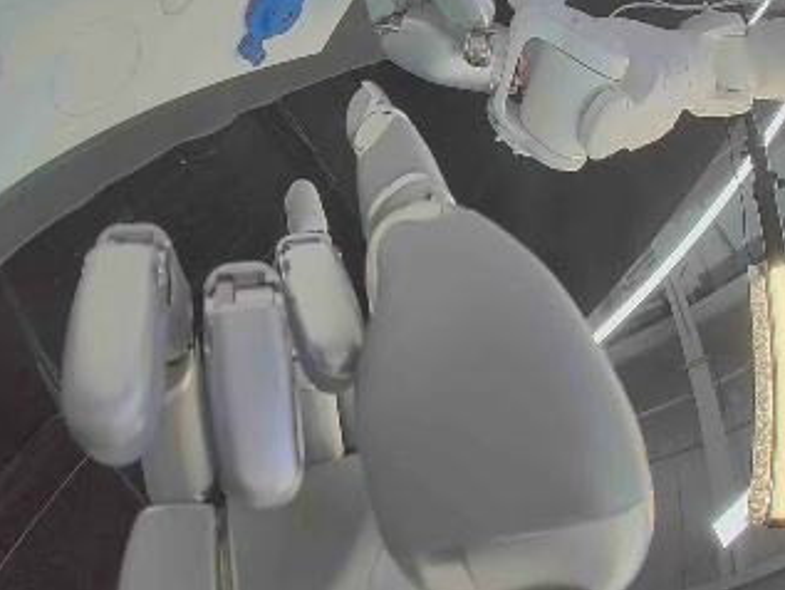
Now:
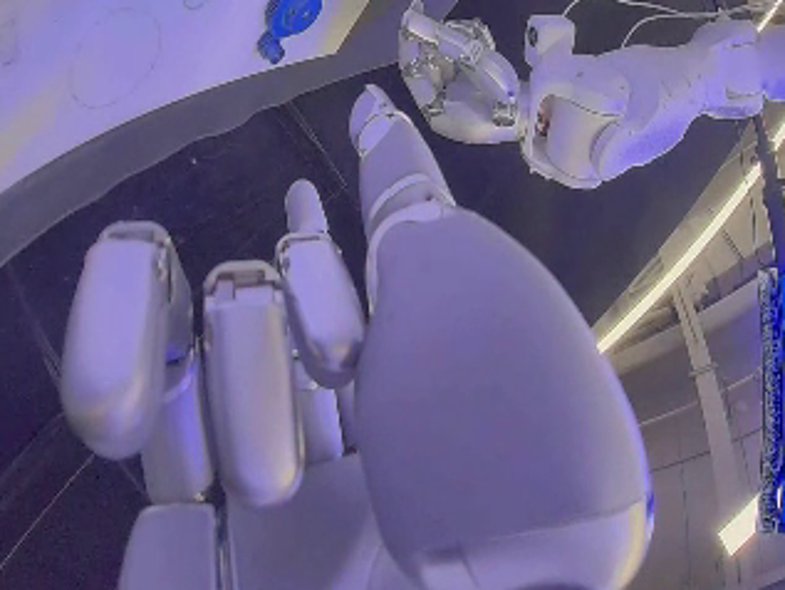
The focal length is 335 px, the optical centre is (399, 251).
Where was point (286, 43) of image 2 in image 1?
[267, 44]
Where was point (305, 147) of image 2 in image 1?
[295, 145]
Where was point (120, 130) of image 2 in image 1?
[104, 135]
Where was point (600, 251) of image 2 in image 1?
[591, 245]
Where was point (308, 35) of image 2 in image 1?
[291, 36]
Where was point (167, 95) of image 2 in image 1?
[149, 100]
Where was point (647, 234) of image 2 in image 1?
[638, 227]
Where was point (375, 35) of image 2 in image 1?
[360, 34]
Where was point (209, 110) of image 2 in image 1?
[193, 112]
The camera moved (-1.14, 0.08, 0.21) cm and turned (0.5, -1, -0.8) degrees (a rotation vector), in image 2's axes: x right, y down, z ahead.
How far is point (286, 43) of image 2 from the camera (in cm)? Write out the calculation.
Same point in image 1: (267, 44)
Lens distortion: too large to triangulate
Estimated depth ≈ 30.6 cm
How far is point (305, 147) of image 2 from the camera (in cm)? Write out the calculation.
Same point in image 1: (295, 145)
Lens distortion: too large to triangulate
Estimated depth ≈ 101.3 cm
